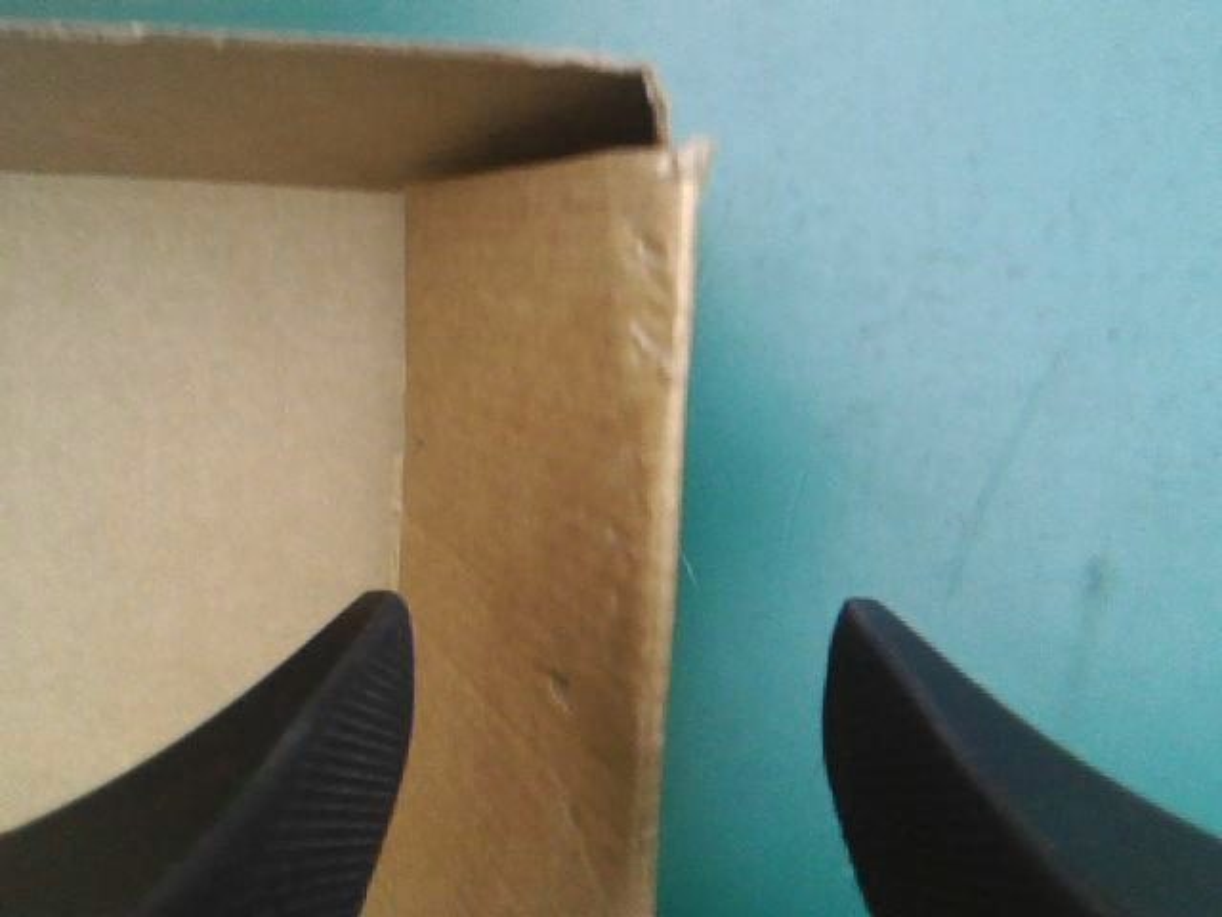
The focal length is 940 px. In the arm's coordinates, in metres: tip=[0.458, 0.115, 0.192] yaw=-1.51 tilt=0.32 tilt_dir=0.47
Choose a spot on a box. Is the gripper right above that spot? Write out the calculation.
Box: at (249, 440)
Spot straight below the gripper: (669, 519)
Gap right in the picture: about -0.102 m
Gap up in the picture: about 0.017 m
Picture right, in the arm's axes = (cos(yaw), sin(yaw)) = (cos(-1.51), sin(-1.51)) = (0.061, -0.998)
Picture up, in the arm's axes = (-sin(yaw), cos(yaw)) = (0.998, 0.061)
Move = gap right * picture right + gap up * picture up = -0.102 * (0.061, -0.998) + 0.017 * (0.998, 0.061) = (0.011, 0.103) m
Goal = tip + move = (0.458, 0.115) + (0.011, 0.103) = (0.469, 0.218) m
Length of the move = sqrt(0.011^2 + 0.103^2) = 0.104 m
Lined up (within 0.02 m)? 0.104 >= 0.02, so no
